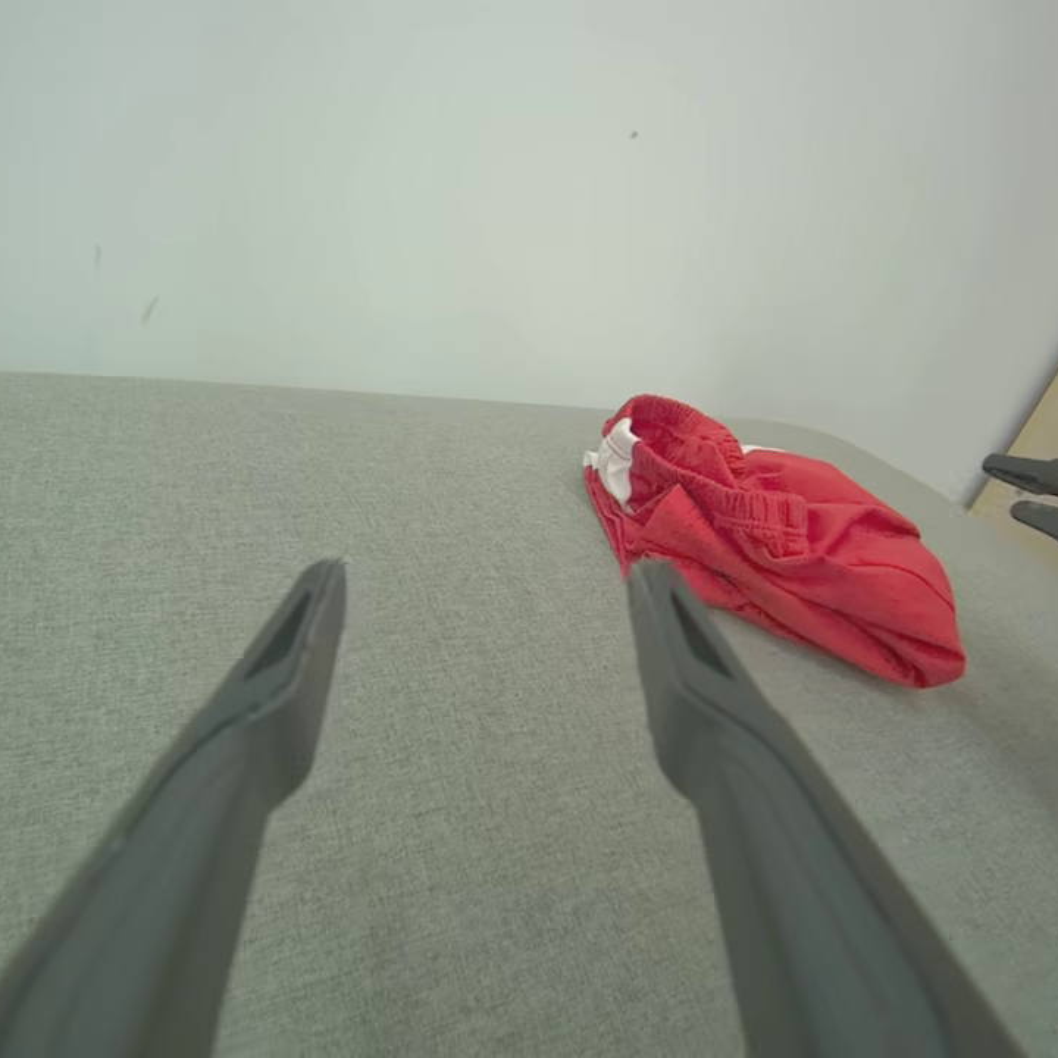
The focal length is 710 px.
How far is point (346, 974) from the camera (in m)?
0.17
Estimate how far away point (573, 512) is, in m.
0.37
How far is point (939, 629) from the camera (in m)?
0.30
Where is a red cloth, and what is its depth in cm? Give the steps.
Pixel: (795, 553)
Endpoints: (631, 480), (952, 608)
Apparent span = √((952 − 631)² + (608 − 480)²) = 346 px
True span ≈ 15.0 cm
Depth = focal length × true span ÷ apparent span = 710 × 15.0 ÷ 346 = 30.8 cm
